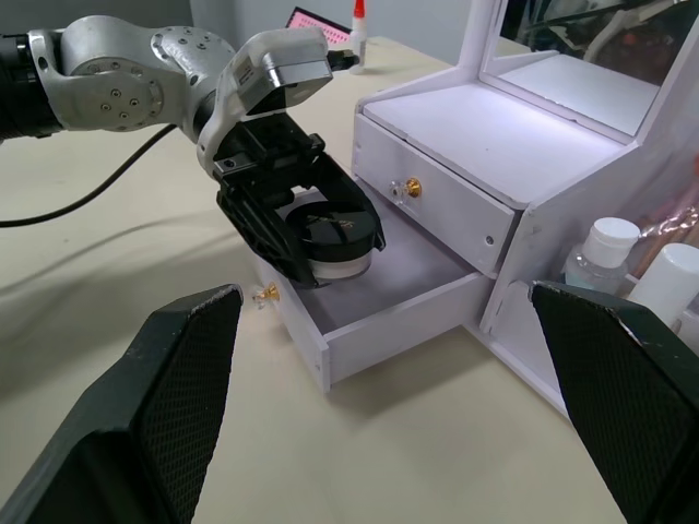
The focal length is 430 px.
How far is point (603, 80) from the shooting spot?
15.11 inches

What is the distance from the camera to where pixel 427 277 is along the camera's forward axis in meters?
0.34

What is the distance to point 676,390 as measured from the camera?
0.198ft

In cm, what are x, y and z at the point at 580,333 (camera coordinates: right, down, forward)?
(4.5, 1.5, 8.3)

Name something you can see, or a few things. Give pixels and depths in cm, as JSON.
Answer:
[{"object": "small crystal-and-brass knob", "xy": [414, 188], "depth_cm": 29.7}]

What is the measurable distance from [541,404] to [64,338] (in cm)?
32.7

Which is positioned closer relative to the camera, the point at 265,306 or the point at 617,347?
the point at 617,347

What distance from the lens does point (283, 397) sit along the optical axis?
0.899 ft

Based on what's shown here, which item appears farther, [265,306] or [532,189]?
[265,306]

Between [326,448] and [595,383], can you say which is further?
[326,448]

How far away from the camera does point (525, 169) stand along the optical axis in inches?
10.55

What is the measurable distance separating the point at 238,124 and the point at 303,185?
0.05 metres

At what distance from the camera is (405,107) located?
33.1 cm

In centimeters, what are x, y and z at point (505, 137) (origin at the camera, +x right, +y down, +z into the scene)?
(10.9, -8.4, 30.3)

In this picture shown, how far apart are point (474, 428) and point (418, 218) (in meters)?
0.14

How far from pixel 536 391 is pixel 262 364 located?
18.2 centimetres

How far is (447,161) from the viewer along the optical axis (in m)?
0.27

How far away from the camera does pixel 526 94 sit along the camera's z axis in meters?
0.35
